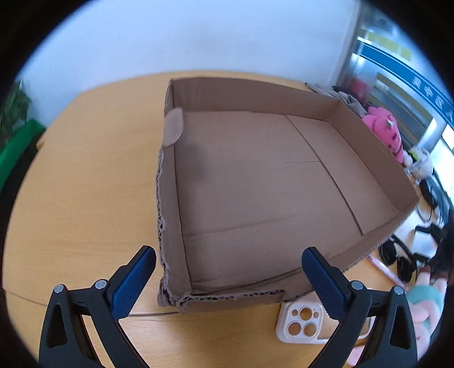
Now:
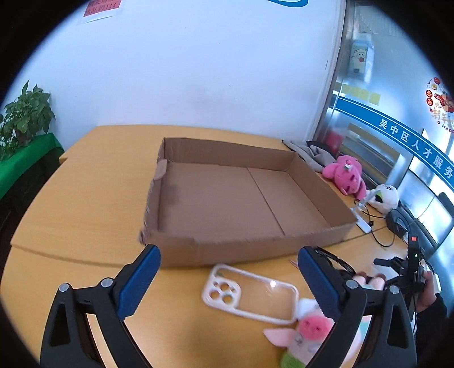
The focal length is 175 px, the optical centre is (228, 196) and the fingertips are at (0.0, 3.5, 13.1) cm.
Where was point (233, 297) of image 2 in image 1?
[316, 325]
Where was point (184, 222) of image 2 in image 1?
[222, 207]
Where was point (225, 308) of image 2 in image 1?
[307, 341]
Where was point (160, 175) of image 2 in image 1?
[174, 136]
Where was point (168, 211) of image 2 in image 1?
[192, 193]
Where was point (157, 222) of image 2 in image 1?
[179, 215]
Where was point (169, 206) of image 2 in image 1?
[193, 183]
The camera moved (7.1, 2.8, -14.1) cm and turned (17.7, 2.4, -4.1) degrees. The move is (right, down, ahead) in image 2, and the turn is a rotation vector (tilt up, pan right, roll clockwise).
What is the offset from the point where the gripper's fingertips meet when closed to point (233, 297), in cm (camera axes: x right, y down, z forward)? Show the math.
Same point in image 1: (316, 325)
Lens distortion: too large to triangulate
Estimated depth ~ 22.4 cm
Right of the camera ~ 0.8 cm
Down from the camera ~ 14.9 cm
Offset = (right, down, depth) - fingertips = (0.8, 14.9, 22.4) - (0.0, 3.5, 13.1) = (0.8, 11.4, 9.3) cm
Would closing now pinch that exact spot? no
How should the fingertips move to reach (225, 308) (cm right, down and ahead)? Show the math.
Same point in image 1: (307, 341)
Lens distortion: too large to triangulate
Estimated depth ~ 20.6 cm
Right of the camera ~ -0.4 cm
Down from the camera ~ 15.6 cm
Offset = (right, down, depth) - fingertips = (-0.4, 15.6, 20.6) - (0.0, 3.5, 13.1) = (-0.4, 12.1, 7.5) cm
Would closing now pinch that exact spot? no
